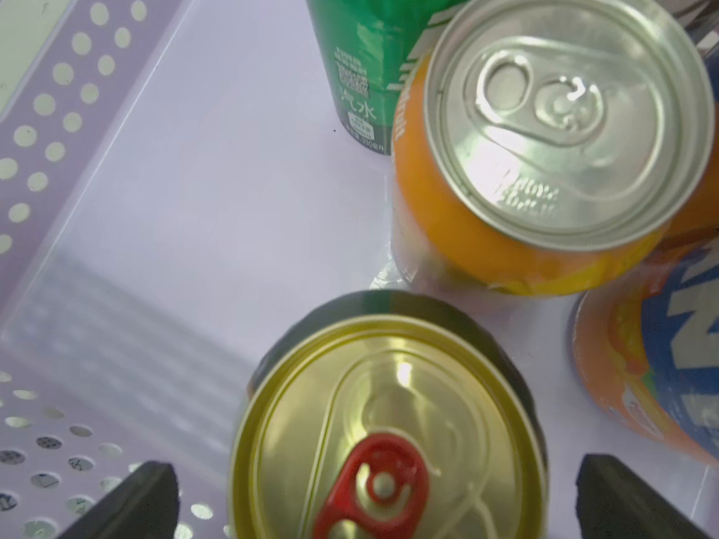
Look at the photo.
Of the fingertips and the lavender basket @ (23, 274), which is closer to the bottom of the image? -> The fingertips
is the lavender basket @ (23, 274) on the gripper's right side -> No
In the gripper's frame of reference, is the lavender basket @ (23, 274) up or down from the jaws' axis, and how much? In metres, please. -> Down: 0.021 m
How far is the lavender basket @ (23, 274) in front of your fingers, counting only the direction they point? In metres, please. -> About 0.112 m
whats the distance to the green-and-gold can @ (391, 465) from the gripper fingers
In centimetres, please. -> About 2.4 cm
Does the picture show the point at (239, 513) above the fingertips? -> No
